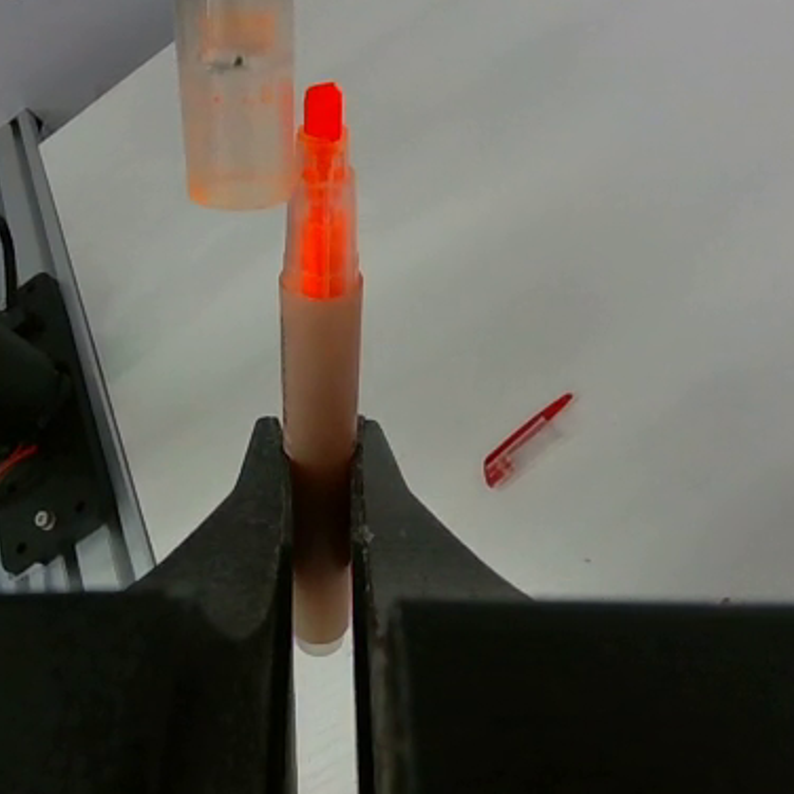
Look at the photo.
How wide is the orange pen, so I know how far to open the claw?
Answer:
1.0 cm.
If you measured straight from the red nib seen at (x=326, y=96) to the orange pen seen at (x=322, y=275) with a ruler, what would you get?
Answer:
2.2 cm.
